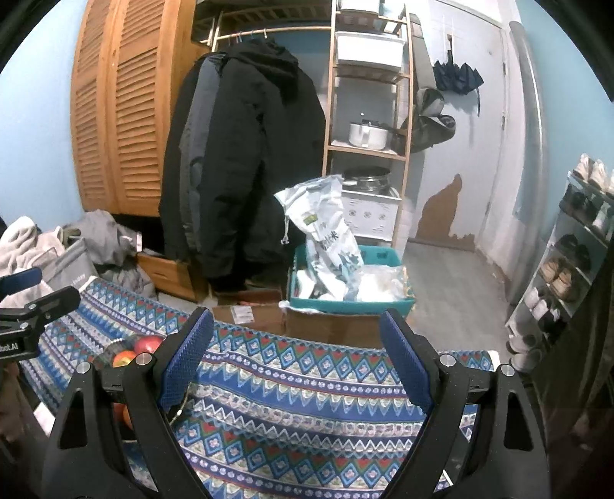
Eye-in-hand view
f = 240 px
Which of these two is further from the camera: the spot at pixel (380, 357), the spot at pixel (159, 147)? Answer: the spot at pixel (159, 147)
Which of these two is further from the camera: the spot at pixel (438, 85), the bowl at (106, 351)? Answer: the spot at pixel (438, 85)
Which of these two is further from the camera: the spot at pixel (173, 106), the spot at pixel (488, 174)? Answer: the spot at pixel (488, 174)
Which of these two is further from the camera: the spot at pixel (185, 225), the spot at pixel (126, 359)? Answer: the spot at pixel (185, 225)
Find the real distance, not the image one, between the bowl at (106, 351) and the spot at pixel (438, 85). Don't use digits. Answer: seventy-six inches
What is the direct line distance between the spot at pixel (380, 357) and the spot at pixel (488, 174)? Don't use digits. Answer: sixty-seven inches
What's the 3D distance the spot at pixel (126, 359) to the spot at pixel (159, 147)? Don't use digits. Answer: twenty-seven inches
